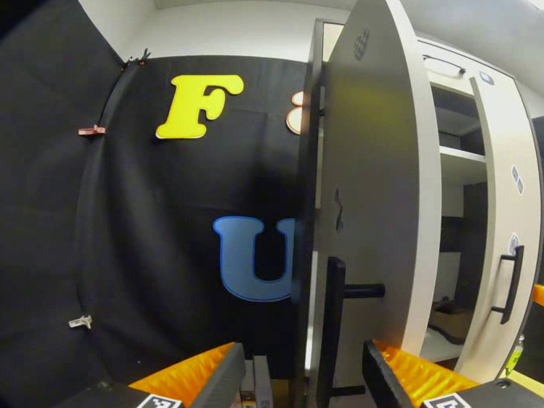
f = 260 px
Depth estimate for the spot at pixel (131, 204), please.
around 0.770 metres
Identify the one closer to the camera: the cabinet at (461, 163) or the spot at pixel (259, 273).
the cabinet at (461, 163)
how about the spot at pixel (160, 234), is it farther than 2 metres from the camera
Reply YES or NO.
NO
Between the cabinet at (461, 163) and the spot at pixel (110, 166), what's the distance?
around 1.005 metres
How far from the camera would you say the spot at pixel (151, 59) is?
around 0.839 metres
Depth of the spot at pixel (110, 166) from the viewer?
around 0.758 metres
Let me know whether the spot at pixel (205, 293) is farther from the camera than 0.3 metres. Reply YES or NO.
YES
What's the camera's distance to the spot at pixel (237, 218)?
around 0.841 metres
